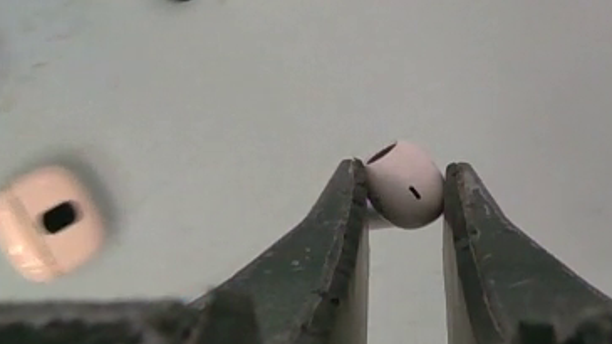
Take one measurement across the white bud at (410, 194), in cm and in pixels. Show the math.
Physical size ≈ 1.7 cm
Edge pixels: (382, 152), (429, 223)
Apparent size = √((429 - 382)² + (223 - 152)²) = 85 px
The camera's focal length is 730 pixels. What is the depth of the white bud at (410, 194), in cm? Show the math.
Distance = focal length · physical size / apparent size = 730 · 1.7 / 85 = 14.6 cm
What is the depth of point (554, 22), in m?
0.520
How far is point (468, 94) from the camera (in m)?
0.482
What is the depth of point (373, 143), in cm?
44.9
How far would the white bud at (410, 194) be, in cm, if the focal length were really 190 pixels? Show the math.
Distance = focal length · physical size / apparent size = 190 · 1.7 / 85 = 3.8 cm
